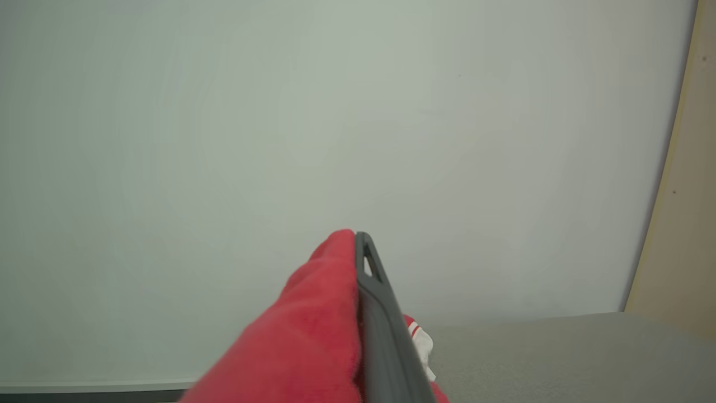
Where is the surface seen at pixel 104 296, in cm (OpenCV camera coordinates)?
(-61.5, 18.0, 64.2)

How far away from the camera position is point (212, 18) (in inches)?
23.06

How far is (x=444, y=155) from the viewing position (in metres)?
0.748

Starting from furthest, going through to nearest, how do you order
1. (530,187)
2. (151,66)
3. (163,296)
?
(530,187) > (163,296) > (151,66)

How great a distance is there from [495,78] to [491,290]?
629mm

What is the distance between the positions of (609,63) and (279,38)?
96.5 centimetres

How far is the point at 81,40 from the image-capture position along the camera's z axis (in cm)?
54.1

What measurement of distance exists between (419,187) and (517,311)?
0.557 m

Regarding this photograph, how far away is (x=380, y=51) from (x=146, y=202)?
2.200ft

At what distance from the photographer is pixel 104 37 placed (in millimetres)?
549

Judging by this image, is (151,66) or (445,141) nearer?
(151,66)

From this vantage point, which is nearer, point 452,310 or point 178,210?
point 178,210

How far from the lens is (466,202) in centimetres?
78.7

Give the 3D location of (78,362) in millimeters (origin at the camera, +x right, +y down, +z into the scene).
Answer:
(-709, 356, 655)

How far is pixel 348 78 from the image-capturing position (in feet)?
2.186

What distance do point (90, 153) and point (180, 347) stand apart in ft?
1.694

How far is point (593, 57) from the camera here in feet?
2.501

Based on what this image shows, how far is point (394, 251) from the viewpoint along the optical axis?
2.545ft

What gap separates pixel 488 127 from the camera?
75.5cm

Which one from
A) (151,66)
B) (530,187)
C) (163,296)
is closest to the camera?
(151,66)

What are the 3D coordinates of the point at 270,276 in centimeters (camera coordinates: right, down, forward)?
(-22.7, 14.0, 71.9)

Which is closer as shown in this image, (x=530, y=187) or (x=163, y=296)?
(x=163, y=296)

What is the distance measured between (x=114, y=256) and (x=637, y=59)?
159.2 centimetres
